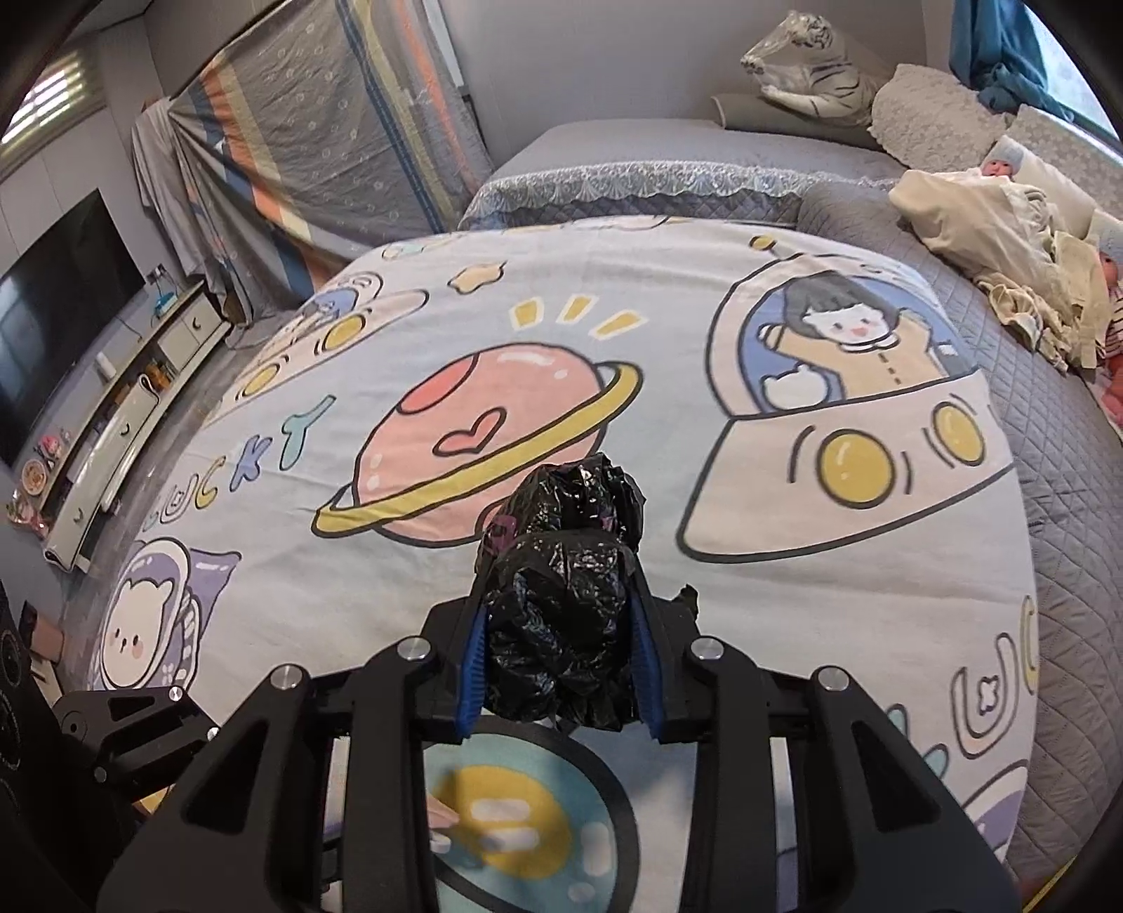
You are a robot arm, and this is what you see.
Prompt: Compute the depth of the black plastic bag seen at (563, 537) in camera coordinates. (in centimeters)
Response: 10.8

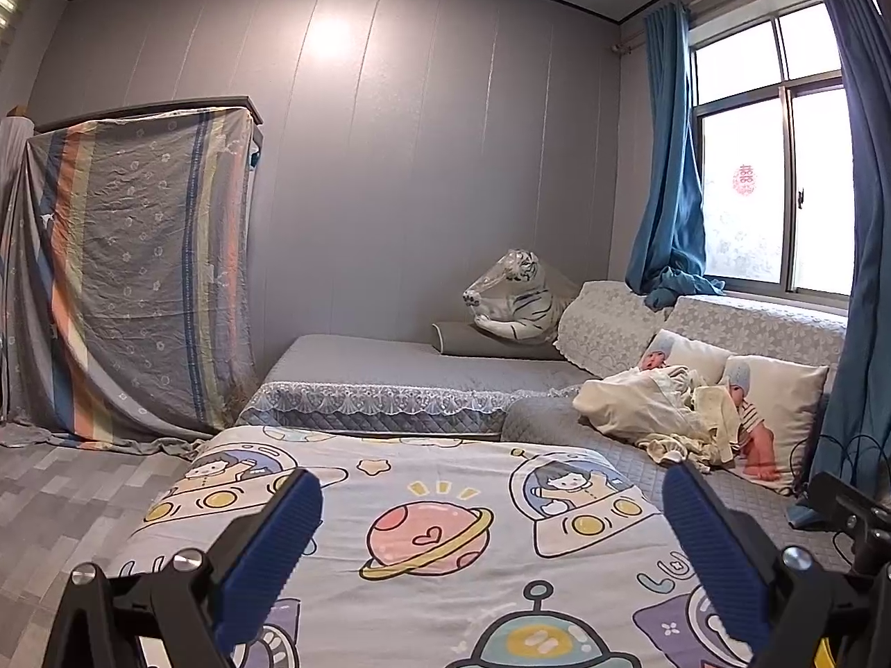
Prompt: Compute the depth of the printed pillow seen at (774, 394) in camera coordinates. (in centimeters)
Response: 103.9

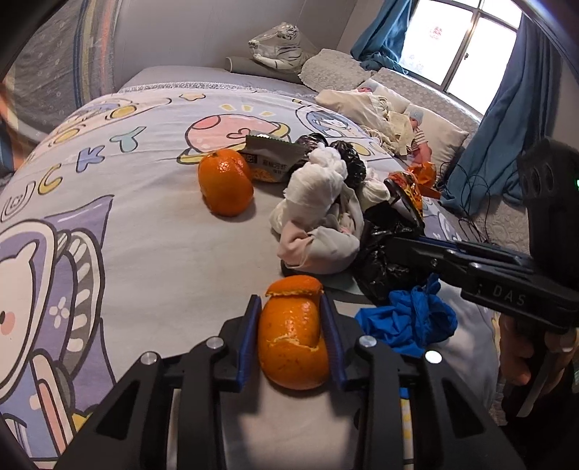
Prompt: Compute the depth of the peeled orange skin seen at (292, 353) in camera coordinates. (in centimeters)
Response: 8.7

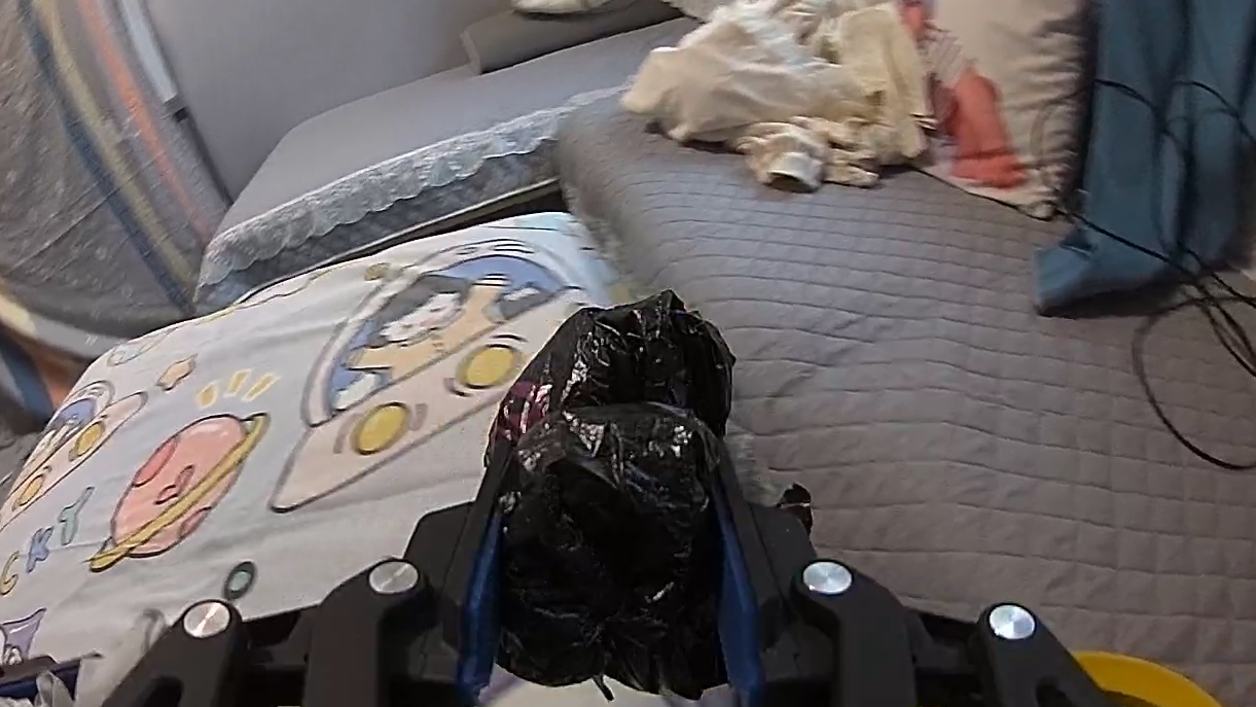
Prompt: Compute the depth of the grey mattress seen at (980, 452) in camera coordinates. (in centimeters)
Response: 42.0

